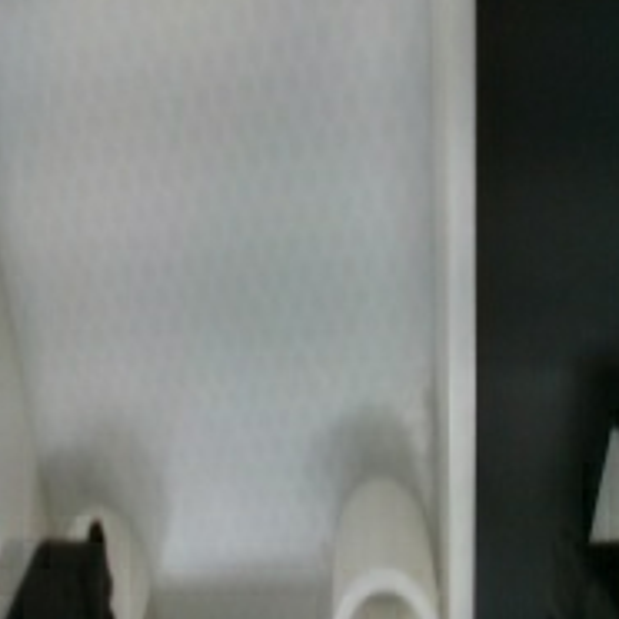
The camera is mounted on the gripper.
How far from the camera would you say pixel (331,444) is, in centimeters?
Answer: In camera coordinates, pixel (331,444) has a depth of 17.6 centimeters.
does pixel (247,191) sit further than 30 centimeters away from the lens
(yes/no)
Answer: No.
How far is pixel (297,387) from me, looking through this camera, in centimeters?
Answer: Pixel (297,387) is at a depth of 17.2 centimeters.
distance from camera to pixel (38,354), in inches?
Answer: The range from the camera to pixel (38,354) is 6.9 inches.
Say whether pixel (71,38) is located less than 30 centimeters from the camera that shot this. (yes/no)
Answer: Yes.
